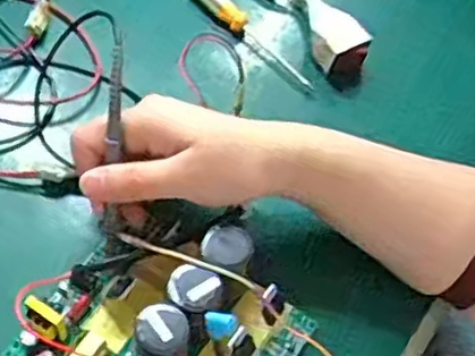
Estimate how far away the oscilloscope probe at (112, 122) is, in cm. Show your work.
Edges: (112, 22), (111, 252)
True size ≈ 13.0 cm
Size in pixels = √((112 - 111)² + (252 - 22)²) = 230 px
Focal length ≈ 740 px
Depth = focal length × true size / size in pixels = 740 × 13.0 / 230 = 41.8 cm
